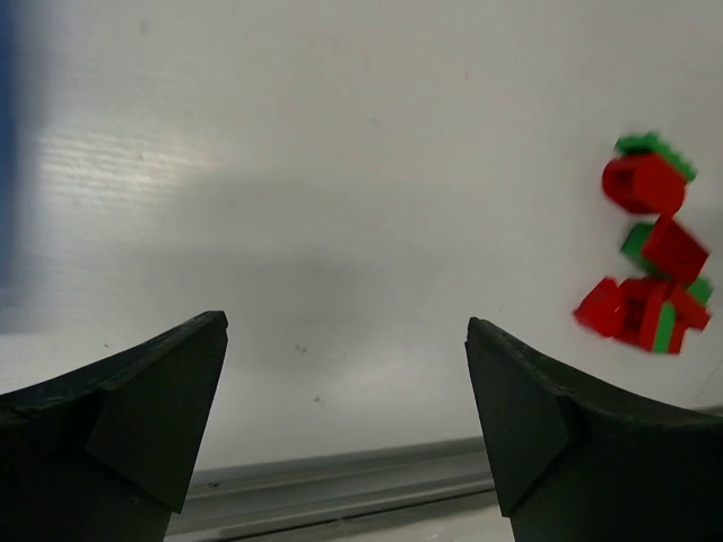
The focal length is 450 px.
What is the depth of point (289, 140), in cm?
27.7
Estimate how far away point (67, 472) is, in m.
0.071
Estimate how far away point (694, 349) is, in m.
0.452
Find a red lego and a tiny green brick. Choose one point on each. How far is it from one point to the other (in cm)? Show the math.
Red lego: pixel (641, 183), depth ≈ 34.4 cm
Tiny green brick: pixel (661, 343), depth ≈ 38.5 cm
Offset across the image ≈ 13.9 cm
Depth offset = 38.5 - 34.4 = 4.1 cm
Total distance = sqrt(offset across the image^2 + depth offset^2) = sqrt(13.9^2 + 4.1^2) = 14.5 cm
